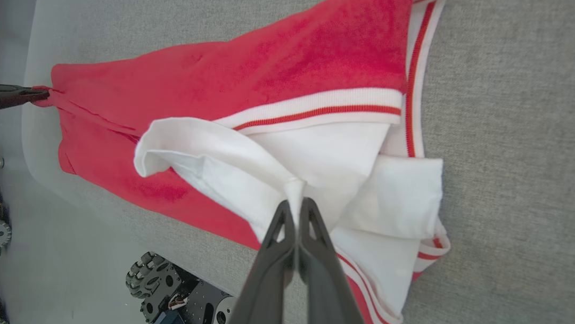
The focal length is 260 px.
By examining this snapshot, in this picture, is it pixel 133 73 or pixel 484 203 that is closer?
pixel 484 203

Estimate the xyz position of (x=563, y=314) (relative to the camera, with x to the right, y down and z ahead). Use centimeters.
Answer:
(11.5, 6.4, 10.1)

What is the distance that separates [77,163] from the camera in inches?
12.17

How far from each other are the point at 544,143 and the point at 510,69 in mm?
36

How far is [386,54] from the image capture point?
0.129 metres

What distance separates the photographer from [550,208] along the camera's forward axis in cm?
10.5

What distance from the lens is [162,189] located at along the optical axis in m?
0.230

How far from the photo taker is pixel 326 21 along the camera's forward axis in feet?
0.451

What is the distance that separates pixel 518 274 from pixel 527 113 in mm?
70

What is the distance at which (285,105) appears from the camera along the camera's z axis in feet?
0.489

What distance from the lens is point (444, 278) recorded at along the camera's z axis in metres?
0.124

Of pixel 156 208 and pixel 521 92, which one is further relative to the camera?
pixel 156 208

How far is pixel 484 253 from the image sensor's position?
116 mm

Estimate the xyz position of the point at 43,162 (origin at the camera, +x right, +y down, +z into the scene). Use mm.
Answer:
(-373, 0, 392)

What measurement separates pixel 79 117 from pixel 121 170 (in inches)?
4.08

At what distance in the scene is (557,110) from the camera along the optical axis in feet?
0.345

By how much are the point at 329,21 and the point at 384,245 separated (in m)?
0.118

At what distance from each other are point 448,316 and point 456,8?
0.491 feet

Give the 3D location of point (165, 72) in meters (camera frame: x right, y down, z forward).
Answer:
(-0.102, -0.075, 0.217)

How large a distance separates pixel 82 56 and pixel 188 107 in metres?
0.216

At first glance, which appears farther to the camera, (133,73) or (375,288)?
(133,73)
